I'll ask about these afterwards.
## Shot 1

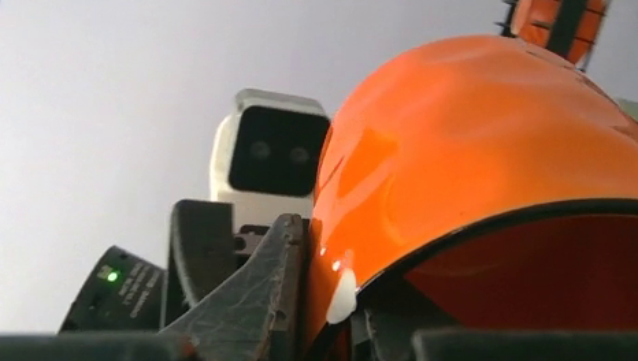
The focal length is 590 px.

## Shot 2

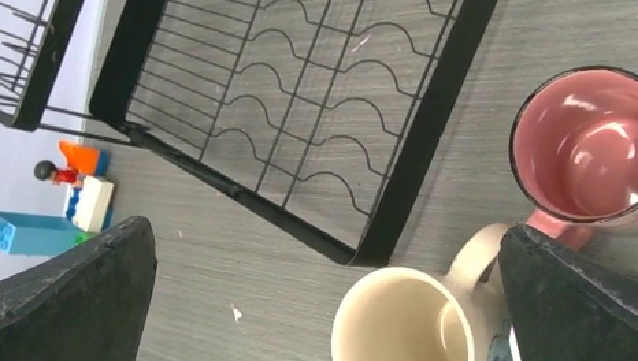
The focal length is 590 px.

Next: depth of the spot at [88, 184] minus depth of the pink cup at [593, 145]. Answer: 315 millimeters.
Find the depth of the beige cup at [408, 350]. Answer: 396 millimeters.
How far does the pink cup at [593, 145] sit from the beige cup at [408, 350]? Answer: 194 millimeters.
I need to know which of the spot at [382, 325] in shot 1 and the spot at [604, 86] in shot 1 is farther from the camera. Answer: The spot at [604, 86] in shot 1.
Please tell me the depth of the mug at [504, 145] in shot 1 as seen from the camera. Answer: 104 millimeters.
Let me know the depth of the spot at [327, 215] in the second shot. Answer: 544 millimeters.
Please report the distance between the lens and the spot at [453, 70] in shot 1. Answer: 134 millimeters.
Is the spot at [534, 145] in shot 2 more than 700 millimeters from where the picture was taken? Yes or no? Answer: No.
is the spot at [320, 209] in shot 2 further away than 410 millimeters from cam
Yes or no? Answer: Yes.
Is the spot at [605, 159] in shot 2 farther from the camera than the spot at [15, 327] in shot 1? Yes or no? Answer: No.
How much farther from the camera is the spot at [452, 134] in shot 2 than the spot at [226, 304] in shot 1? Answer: 396 millimeters.
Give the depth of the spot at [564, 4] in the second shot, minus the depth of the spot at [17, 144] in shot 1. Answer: -423 millimeters.
